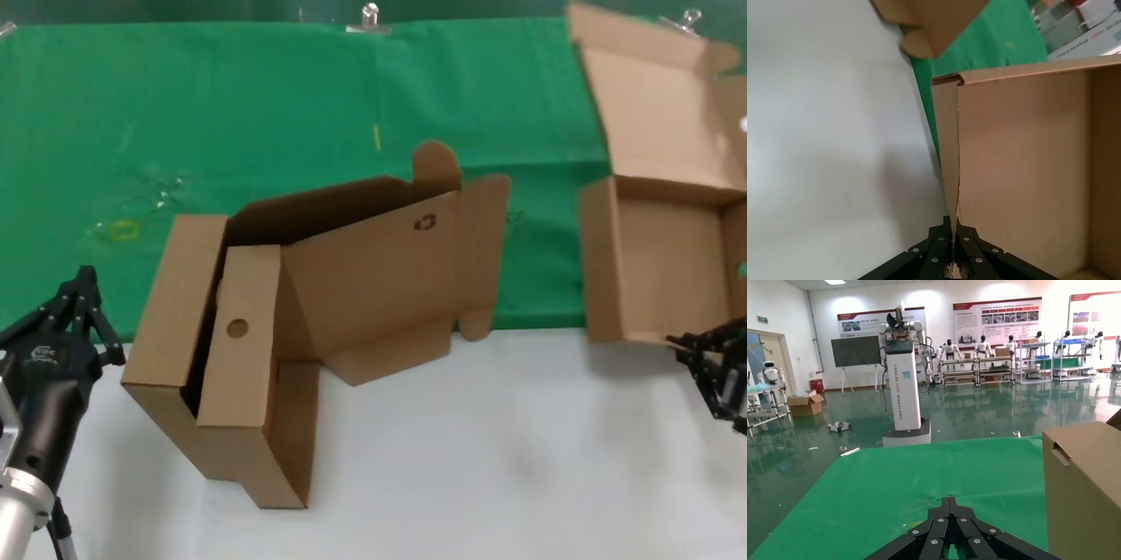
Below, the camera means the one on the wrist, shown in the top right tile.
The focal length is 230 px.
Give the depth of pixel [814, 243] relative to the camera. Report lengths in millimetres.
190 mm.
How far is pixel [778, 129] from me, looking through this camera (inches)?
7.9 in.
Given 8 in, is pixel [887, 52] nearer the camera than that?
No.
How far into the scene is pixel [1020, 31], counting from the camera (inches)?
24.5 in.
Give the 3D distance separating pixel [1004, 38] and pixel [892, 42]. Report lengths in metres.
0.330 m.
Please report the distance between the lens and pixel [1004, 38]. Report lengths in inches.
21.3 in.
